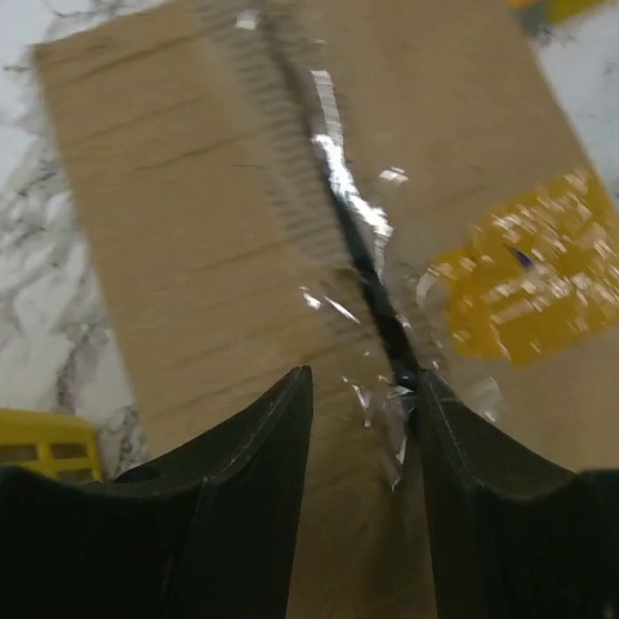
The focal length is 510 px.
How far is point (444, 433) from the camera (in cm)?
9.4
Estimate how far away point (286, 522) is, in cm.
11.0
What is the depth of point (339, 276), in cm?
15.7
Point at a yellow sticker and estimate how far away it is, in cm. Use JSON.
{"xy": [550, 274], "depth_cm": 15.1}
